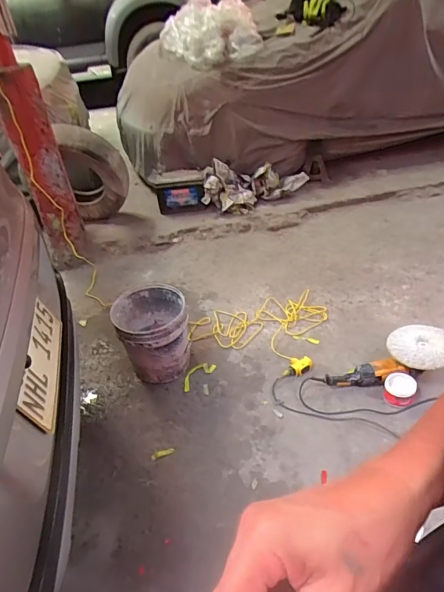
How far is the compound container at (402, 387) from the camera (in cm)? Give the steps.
Opposite edges: (400, 372), (400, 406)
Actual size ≈ 12.8 cm
Size in pixels = 406 - 372 = 34 px
Focal length ≈ 430 px
Depth = focal length × actual size / size in pixels = 430 × 12.8 / 34 = 161.9 cm
